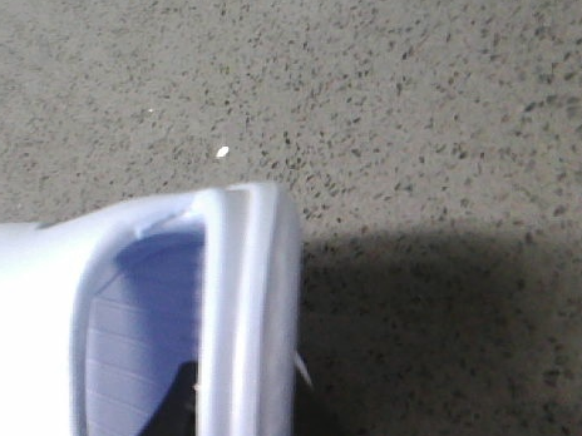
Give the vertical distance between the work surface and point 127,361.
It's 7.1 centimetres up.
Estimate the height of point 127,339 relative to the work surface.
Its height is 7.3 centimetres.
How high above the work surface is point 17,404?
It's 9.3 centimetres up.
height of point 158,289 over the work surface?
Its height is 7.5 centimetres.
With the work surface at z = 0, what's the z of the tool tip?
I'd estimate 7.9 centimetres.
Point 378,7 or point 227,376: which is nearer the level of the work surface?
It's point 378,7.
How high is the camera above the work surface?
It's 17.6 centimetres up.
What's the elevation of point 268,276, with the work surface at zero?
It's 10.8 centimetres up.
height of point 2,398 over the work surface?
Its height is 9.4 centimetres.
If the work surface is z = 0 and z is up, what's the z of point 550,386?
It's 0.0 centimetres up.
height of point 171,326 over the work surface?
It's 6.9 centimetres up.
